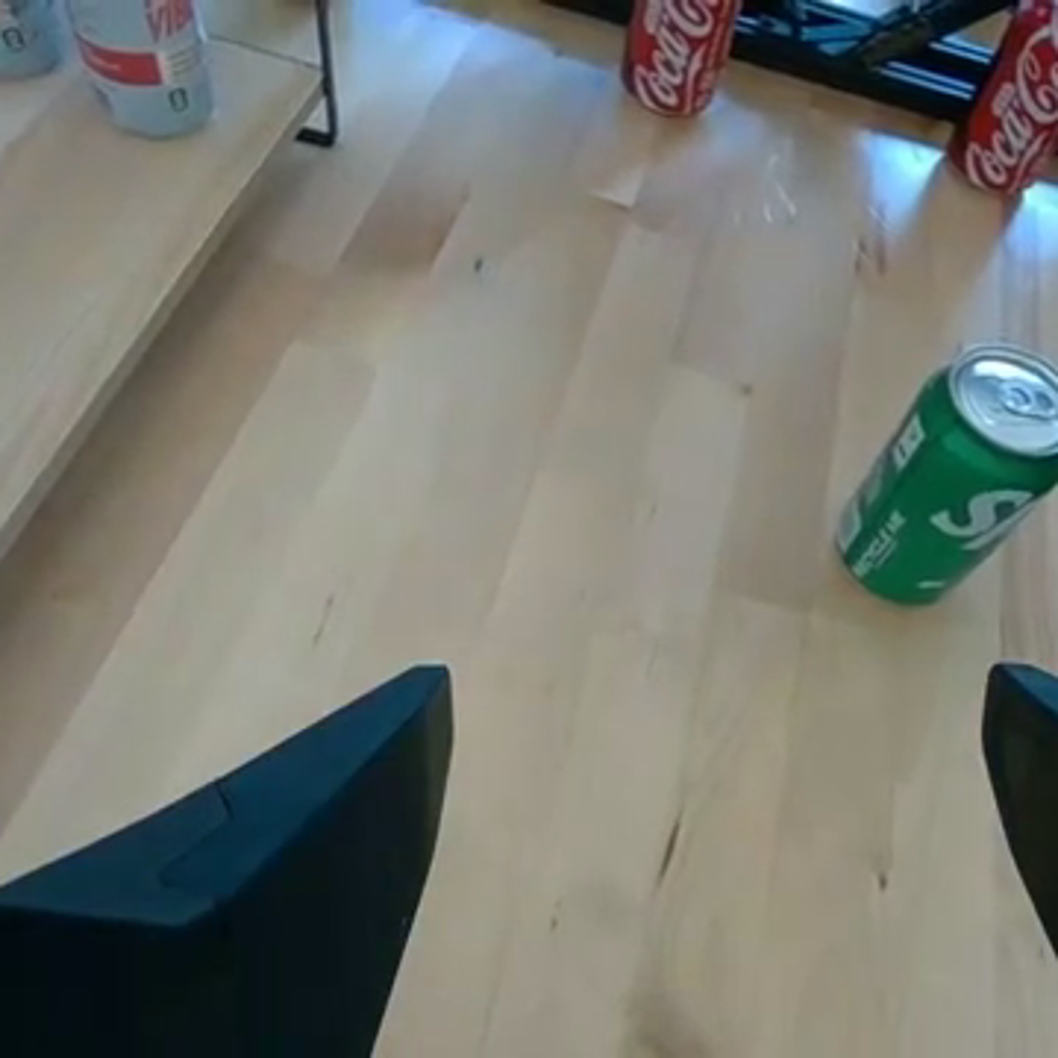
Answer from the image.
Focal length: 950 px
1. Taking depth into account, what's the distance between the white can at (130, 48) and the green Sprite can at (974, 459)?
[a] 0.417 m
[b] 0.795 m
[a] 0.417 m
2. If I'm looking through this camera, how far away is the green Sprite can at (974, 459)?
[a] 0.914 m
[b] 0.363 m
[c] 0.576 m
[b] 0.363 m
3. The green Sprite can at (974, 459) — how wide is it in reality?
[a] 0.112 m
[b] 0.208 m
[c] 0.061 m
[c] 0.061 m
4. How long is the green Sprite can at (974, 459) in actual size?
[a] 0.126 m
[b] 0.196 m
[a] 0.126 m
5. For this image, determine the depth of the white can at (130, 48).
[a] 0.434 m
[b] 0.638 m
[a] 0.434 m
